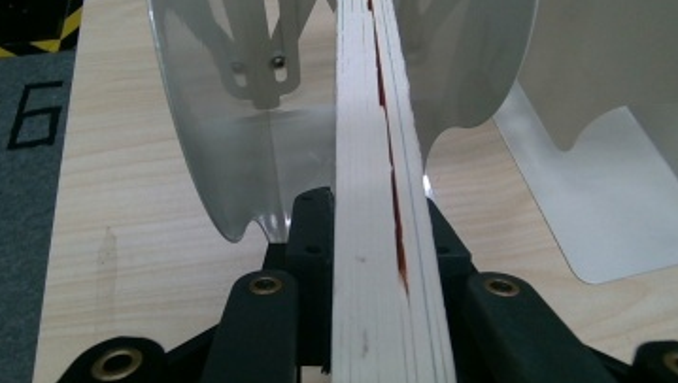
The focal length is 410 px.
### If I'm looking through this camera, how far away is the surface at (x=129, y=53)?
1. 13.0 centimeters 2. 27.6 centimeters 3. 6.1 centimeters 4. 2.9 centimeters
2

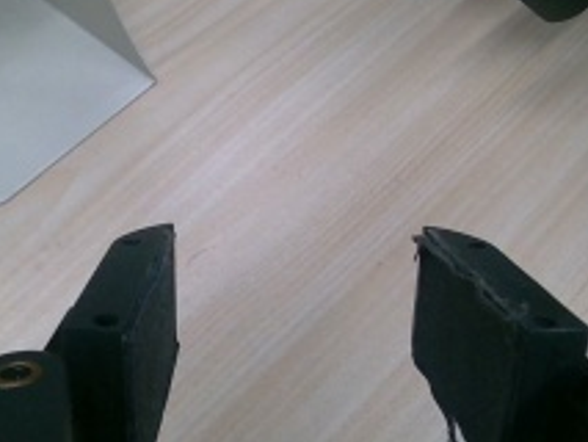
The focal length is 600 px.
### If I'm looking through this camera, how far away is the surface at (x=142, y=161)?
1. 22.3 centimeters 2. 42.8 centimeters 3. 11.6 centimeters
1

